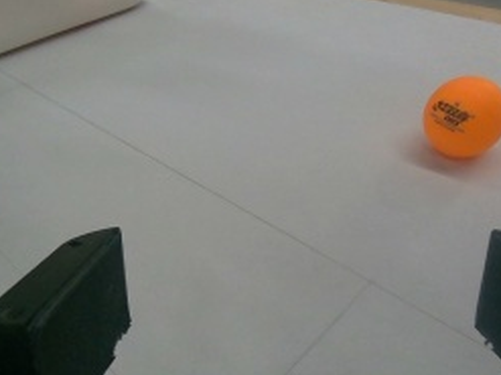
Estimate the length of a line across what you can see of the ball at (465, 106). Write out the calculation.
Physical size ~ 4.0 cm
Edge pixels: (465, 76), (465, 159)
Size in the image = 159 - 76 = 83 px
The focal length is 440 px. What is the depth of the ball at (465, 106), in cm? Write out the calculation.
Depth = focal length * physical size / size in the image = 440 * 4.0 / 83 = 21.2 cm
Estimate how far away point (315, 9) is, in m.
0.41
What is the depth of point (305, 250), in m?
0.19
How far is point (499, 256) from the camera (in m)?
0.09
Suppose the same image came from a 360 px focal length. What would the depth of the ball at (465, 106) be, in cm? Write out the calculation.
Depth = focal length * physical size / size in the image = 360 * 4.0 / 83 = 17.3 cm
